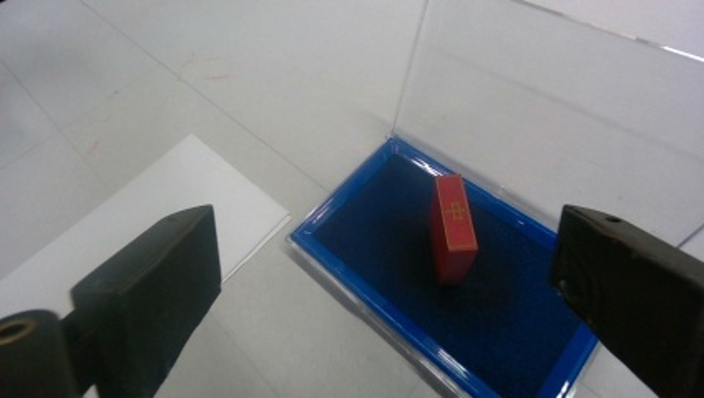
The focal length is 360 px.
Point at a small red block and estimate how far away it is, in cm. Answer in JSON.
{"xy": [454, 228], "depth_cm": 13.0}
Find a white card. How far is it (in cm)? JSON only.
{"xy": [125, 224], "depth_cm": 22.0}
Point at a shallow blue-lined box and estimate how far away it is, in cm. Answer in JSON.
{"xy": [391, 274], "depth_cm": 16.7}
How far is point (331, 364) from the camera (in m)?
0.165
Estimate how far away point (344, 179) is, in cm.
21.6
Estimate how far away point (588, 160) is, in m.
0.202
